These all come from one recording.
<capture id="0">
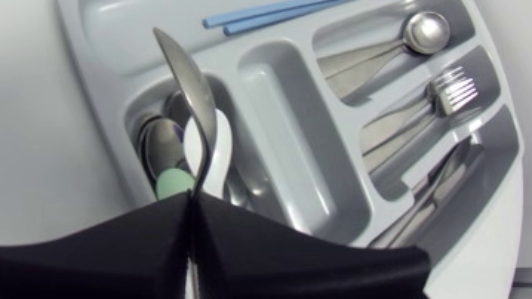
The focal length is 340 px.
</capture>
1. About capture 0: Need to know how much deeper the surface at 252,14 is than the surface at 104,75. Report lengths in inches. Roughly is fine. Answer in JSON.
{"value_in": 3}
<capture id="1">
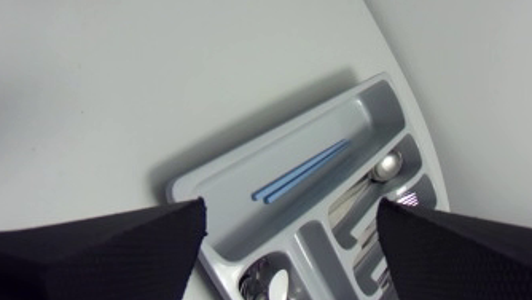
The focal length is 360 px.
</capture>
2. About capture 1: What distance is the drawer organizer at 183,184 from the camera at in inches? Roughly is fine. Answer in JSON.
{"value_in": 11}
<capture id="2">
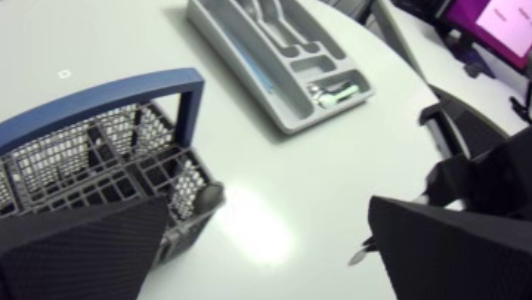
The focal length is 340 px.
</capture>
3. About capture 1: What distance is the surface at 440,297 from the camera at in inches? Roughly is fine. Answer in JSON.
{"value_in": 3}
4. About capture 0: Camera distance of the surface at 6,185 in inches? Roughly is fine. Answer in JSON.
{"value_in": 6}
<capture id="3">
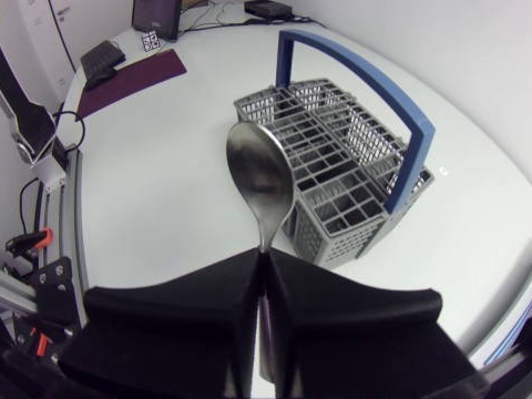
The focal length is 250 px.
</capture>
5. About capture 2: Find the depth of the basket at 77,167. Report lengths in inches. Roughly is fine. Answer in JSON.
{"value_in": 10}
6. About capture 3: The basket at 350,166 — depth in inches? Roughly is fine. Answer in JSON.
{"value_in": 10}
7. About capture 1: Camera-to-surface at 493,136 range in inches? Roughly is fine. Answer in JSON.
{"value_in": 24}
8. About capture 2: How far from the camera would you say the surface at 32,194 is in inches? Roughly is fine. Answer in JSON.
{"value_in": 9}
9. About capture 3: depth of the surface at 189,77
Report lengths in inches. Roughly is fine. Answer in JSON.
{"value_in": 23}
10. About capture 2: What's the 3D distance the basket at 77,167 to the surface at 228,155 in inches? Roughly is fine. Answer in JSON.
{"value_in": 9}
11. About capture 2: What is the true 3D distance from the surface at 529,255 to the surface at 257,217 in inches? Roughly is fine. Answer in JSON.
{"value_in": 16}
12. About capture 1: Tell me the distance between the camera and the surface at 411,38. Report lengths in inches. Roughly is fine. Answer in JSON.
{"value_in": 25}
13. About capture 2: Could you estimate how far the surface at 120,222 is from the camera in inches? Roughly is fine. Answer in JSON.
{"value_in": 3}
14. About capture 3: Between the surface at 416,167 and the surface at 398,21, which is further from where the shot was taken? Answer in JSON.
{"value": "surface at 398,21"}
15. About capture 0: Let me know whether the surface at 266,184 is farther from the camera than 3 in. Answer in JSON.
{"value": true}
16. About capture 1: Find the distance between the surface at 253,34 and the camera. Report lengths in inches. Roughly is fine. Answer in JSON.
{"value_in": 16}
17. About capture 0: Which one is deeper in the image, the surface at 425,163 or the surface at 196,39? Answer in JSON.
{"value": "surface at 425,163"}
